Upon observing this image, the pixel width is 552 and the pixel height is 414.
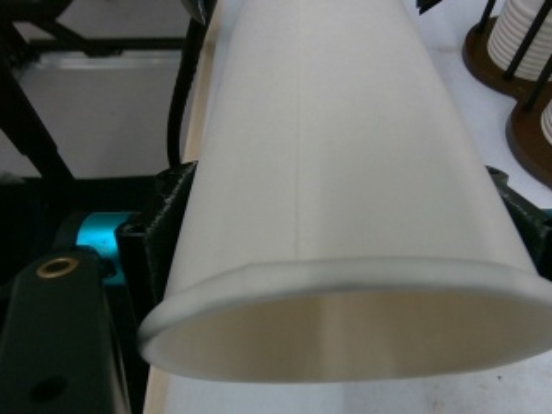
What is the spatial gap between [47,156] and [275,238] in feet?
2.00

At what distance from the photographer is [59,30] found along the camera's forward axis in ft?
4.48

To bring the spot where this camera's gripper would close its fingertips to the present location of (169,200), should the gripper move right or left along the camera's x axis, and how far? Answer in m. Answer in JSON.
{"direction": "left", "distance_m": 0.041}

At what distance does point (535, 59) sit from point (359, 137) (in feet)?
0.99

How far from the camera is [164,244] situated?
0.09 meters

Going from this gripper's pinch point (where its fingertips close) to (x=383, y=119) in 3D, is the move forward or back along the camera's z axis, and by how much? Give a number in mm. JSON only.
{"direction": "back", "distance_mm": 37}

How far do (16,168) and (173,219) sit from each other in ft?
4.24

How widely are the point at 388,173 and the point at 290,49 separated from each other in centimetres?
4.5

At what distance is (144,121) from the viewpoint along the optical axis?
1.24 metres

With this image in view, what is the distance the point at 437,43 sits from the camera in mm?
349

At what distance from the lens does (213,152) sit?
85 mm

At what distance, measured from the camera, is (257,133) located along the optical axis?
0.254 feet

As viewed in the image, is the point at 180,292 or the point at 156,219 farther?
the point at 156,219

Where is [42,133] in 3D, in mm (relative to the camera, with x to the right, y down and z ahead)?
(-324, -102, 535)

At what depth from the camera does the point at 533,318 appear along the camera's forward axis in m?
0.07

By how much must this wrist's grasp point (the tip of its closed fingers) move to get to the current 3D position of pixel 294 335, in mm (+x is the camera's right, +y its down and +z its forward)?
(-9, 37, 13)

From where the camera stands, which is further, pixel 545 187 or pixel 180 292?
pixel 545 187

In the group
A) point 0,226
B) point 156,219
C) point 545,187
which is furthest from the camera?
point 0,226

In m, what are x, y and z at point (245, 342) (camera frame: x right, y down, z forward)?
(-0.009, 0.040, 0.111)

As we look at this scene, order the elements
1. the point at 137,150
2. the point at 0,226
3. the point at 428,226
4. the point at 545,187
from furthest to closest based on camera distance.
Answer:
the point at 137,150
the point at 0,226
the point at 545,187
the point at 428,226

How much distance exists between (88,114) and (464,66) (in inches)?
49.66

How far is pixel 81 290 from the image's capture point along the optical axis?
6.8 centimetres

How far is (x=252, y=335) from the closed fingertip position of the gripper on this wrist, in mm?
39

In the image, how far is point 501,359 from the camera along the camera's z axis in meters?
0.09

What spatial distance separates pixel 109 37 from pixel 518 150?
1.65 metres

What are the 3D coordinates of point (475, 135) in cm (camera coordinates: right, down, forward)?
(15.6, -5.6, 28.5)

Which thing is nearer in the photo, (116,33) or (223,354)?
(223,354)
